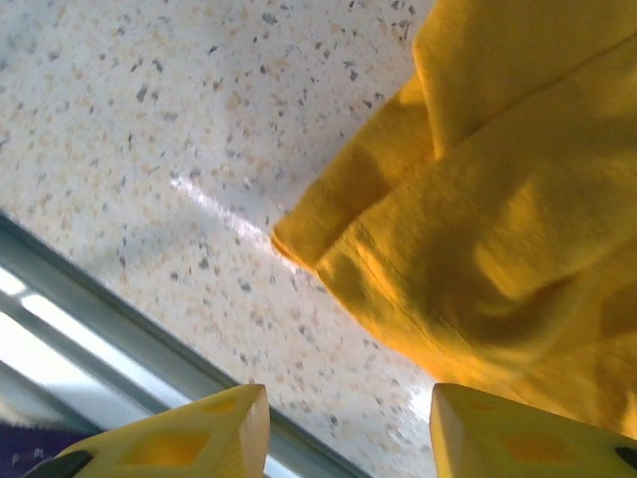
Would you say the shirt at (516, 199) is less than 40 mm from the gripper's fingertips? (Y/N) N.
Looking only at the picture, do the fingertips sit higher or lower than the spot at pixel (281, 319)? Lower.
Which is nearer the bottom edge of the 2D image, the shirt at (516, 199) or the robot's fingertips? The robot's fingertips.
